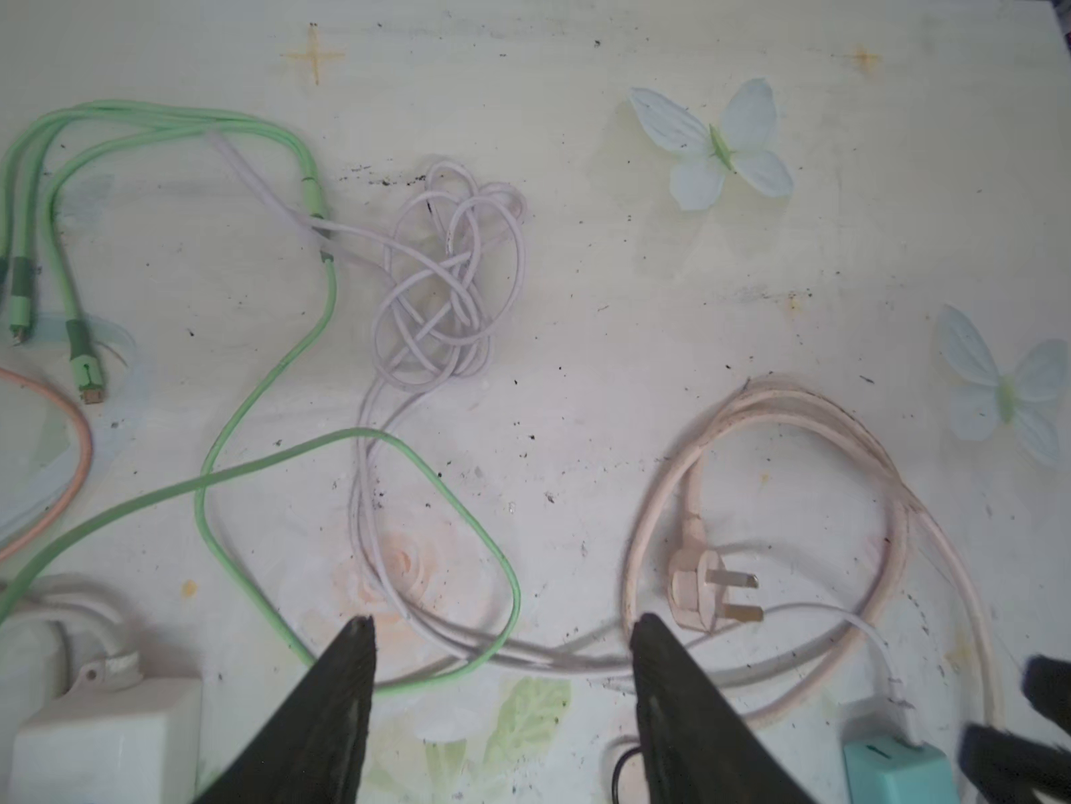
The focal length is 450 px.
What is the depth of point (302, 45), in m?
0.257
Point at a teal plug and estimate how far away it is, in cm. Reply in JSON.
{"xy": [893, 774], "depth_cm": 21.9}
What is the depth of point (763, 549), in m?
0.251
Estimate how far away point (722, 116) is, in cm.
29.6
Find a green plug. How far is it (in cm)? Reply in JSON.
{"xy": [86, 370], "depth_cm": 20.6}
